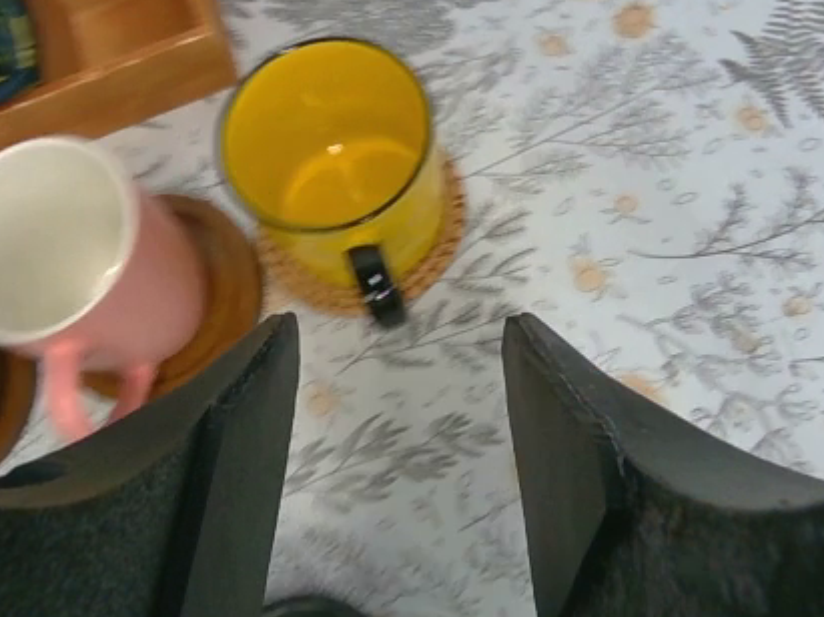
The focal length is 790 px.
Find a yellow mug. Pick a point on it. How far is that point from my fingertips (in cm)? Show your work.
Where the fingertips would meet: pixel (400, 333), depth ~ 14.9 cm
Yellow mug: pixel (331, 157), depth ~ 39.5 cm
Ahead = object depth - fingertip depth = 39.5 - 14.9 = 24.6 cm
Right of the fingertips ~ -3.6 cm
Down from the fingertips ~ -5.8 cm
Straight-line distance = sqrt(ahead**2 + right**2 + down**2) = sqrt(24.6**2 + (-3.6)**2 + (-5.8)**2) = 25.5 cm
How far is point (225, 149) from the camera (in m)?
0.317
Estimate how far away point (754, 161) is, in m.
0.380
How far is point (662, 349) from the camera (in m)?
0.354
